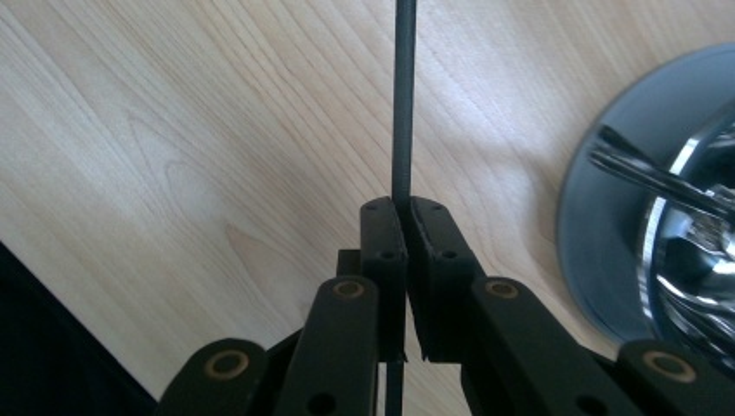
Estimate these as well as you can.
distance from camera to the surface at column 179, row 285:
0.20 metres.
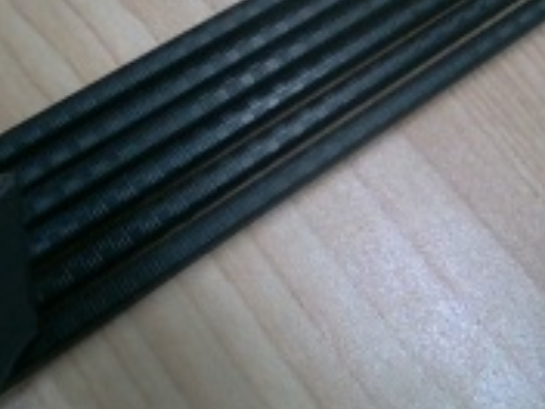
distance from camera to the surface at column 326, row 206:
0.11 metres.
